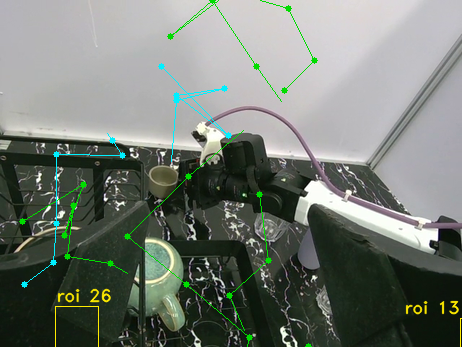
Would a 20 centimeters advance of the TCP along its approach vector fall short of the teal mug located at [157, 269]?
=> no
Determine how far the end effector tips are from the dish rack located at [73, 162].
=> 26.4 centimeters
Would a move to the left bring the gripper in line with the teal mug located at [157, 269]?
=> yes
